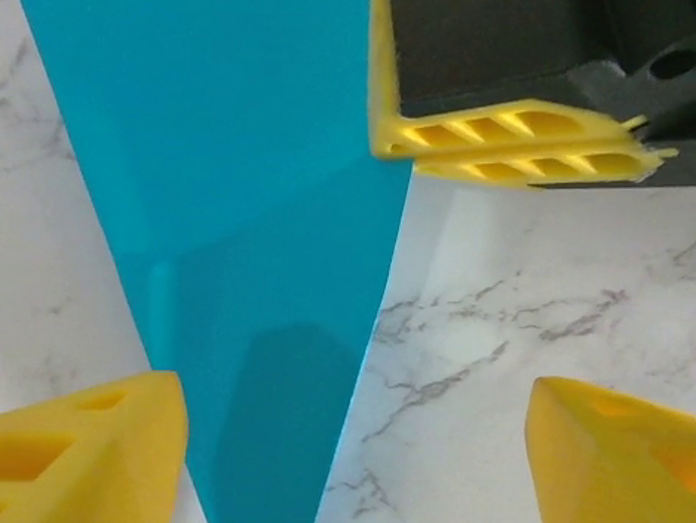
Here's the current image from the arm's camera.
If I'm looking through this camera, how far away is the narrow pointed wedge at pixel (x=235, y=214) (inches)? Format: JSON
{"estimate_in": 5.8}
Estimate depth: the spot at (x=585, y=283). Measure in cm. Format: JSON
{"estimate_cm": 16.9}
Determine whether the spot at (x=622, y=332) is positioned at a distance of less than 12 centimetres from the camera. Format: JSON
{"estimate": false}
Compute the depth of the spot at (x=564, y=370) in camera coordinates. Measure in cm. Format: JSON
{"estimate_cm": 16.0}
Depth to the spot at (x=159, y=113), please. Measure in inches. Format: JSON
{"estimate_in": 6.1}
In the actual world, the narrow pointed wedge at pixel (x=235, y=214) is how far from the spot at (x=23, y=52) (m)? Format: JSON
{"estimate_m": 0.110}
